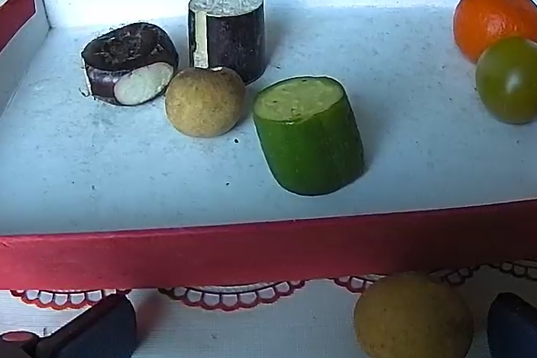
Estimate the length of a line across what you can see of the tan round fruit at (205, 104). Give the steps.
Actual size ≈ 2.6 cm
Opposite edges: (204, 68), (206, 138)
Size in the image = √((206 - 204)² + (138 - 68)²) = 70 px
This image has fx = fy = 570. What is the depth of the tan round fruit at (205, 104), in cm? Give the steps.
Distance from the camera = focal length × actual size / size in the image = 570 × 2.6 / 70 = 21.2 cm
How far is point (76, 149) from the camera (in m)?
0.213
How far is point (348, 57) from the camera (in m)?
0.264
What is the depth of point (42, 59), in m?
0.267
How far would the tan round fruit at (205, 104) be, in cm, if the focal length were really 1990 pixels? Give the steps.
Distance from the camera = focal length × actual size / size in the image = 1990 × 2.6 / 70 = 73.9 cm
